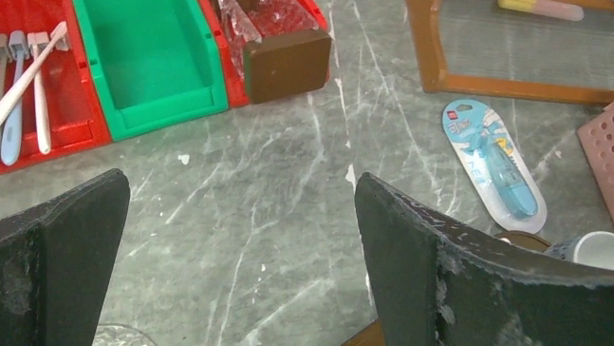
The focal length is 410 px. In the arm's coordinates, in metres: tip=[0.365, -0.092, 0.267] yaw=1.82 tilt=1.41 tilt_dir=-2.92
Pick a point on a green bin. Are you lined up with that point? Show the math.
Green bin: at (144, 43)
Going straight down, the gripper lands at: (216, 291)
Error right in the picture ≈ -0.101 m
Error up in the picture ≈ 0.273 m
Picture right, in the arm's axes = (cos(yaw), sin(yaw)) = (cos(1.82), sin(1.82)) = (-0.247, 0.969)
Picture up, in the arm's axes = (-sin(yaw), cos(yaw)) = (-0.969, -0.247)
Move = error right · picture right + error up · picture up = -0.101 · (-0.247, 0.969) + 0.273 · (-0.969, -0.247) = (-0.240, -0.165) m
Target = tip + move = (0.365, -0.092) + (-0.240, -0.165) = (0.125, -0.257) m
Distance to move = √((-0.240)² + (-0.165)²) = 0.291 m
Lined up (within 0.02 m)? 0.291 ≥ 0.02, so no
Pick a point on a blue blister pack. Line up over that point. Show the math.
Blue blister pack: at (492, 162)
Going straight down, the gripper lands at: (216, 291)
Error right in the picture ≈ 0.297 m
Error up in the picture ≈ 0.139 m
Picture right, in the arm's axes = (cos(yaw), sin(yaw)) = (cos(1.82), sin(1.82)) = (-0.247, 0.969)
Picture up, in the arm's axes = (-sin(yaw), cos(yaw)) = (-0.969, -0.247)
Move = error right · picture right + error up · picture up = 0.297 · (-0.247, 0.969) + 0.139 · (-0.969, -0.247) = (-0.208, 0.253) m
Target = tip + move = (0.365, -0.092) + (-0.208, 0.253) = (0.157, 0.161) m
Distance to move = √((-0.208)² + 0.253²) = 0.328 m
Lined up before the move (within 0.02 m)? 0.328 ≥ 0.02, so no
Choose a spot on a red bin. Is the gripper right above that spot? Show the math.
Red bin: at (8, 75)
Going straight down, the gripper lands at: (216, 291)
Error right in the picture ≈ -0.233 m
Error up in the picture ≈ 0.206 m
Picture right, in the arm's axes = (cos(yaw), sin(yaw)) = (cos(1.82), sin(1.82)) = (-0.247, 0.969)
Picture up, in the arm's axes = (-sin(yaw), cos(yaw)) = (-0.969, -0.247)
Move = error right · picture right + error up · picture up = -0.233 · (-0.247, 0.969) + 0.206 · (-0.969, -0.247) = (-0.142, -0.277) m
Target = tip + move = (0.365, -0.092) + (-0.142, -0.277) = (0.223, -0.369) m
Distance to move = √((-0.142)² + (-0.277)²) = 0.311 m
Lined up (within 0.02 m)? 0.311 ≥ 0.02, so no
